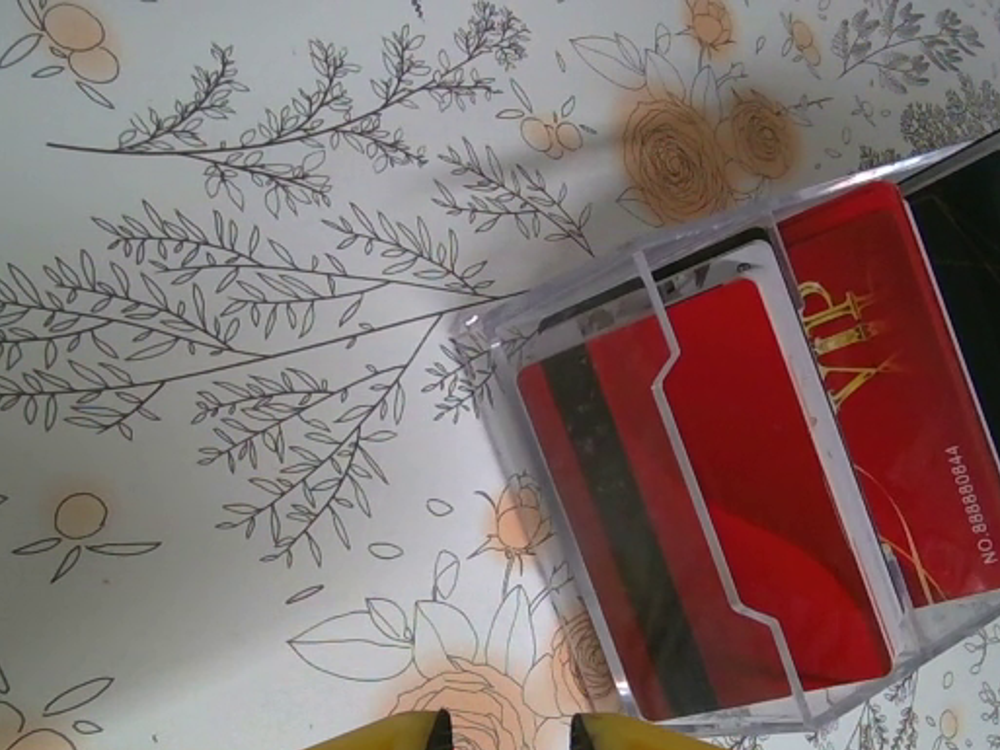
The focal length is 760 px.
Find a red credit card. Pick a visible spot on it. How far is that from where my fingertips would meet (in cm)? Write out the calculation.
Where the fingertips would meet: at (512, 746), depth ≈ 9.4 cm
Red credit card: at (874, 316), depth ≈ 16.3 cm
Forward = object depth − fingertip depth = 16.3 − 9.4 = 6.9 cm
Right of the fingertips ≈ 8.0 cm
Down from the fingertips ≈ -6.7 cm
Straight-line distance = √(forward² + right² + down²) = √(6.9² + 8.0² + (-6.7)²) = 12.5 cm
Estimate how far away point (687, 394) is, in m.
0.154
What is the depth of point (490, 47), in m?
0.193
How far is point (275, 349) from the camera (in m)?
0.155
